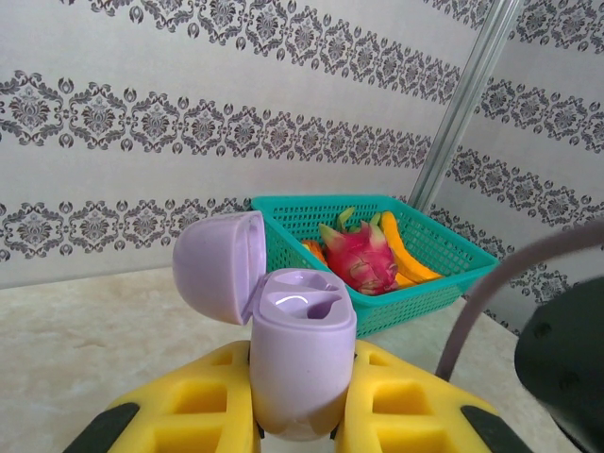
What is the direct line distance between the dragon fruit at column 360, row 257 and the teal basket at column 293, row 217?
(A) 0.076 metres
(B) 0.041 metres
(C) 0.140 metres
(D) 0.022 metres
C
From where this photo was taken, how far away is the lid at column 219, row 257?
(A) 0.082 metres
(B) 0.161 metres
A
How wide does the hand have to open to take the lid at column 219, row 257?
(A) 0.046 metres
(B) 0.022 metres
(C) 0.005 metres
(D) 0.011 metres
B
